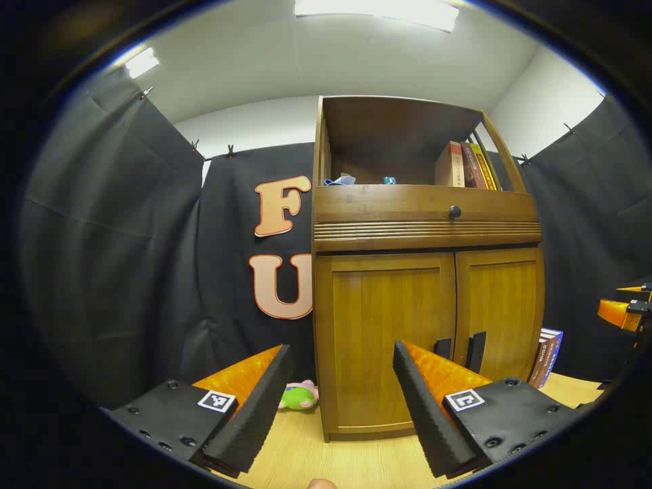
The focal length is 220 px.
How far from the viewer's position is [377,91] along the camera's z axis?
1.726m

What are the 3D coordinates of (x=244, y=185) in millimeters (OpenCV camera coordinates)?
(-438, -356, 1072)

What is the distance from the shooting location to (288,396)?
571mm

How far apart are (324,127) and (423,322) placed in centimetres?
72.6

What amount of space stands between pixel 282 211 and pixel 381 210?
0.670 metres

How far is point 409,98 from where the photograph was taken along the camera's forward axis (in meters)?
0.570

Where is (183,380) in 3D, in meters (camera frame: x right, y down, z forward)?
(-0.598, 0.622, 0.571)

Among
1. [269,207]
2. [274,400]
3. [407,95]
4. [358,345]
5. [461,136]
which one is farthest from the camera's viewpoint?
[407,95]

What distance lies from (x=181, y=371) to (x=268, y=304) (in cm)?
55.2

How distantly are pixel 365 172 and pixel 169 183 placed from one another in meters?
0.885

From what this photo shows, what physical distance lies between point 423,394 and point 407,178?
36.58 inches

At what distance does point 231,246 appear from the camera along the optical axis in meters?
1.005

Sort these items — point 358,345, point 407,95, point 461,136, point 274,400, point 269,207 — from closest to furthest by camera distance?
point 274,400 → point 358,345 → point 461,136 → point 269,207 → point 407,95

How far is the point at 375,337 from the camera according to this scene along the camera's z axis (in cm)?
37.7

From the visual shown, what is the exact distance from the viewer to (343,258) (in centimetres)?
40.7

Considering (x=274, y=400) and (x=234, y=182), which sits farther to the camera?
(x=234, y=182)

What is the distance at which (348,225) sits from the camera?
42.0cm

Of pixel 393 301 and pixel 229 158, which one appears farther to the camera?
pixel 229 158

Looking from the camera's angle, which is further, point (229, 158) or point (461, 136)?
point (229, 158)

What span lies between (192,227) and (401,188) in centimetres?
90.5

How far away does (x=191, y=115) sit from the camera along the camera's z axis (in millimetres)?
1881

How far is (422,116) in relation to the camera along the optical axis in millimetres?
625

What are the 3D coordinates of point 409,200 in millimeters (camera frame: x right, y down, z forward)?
(172, -104, 420)
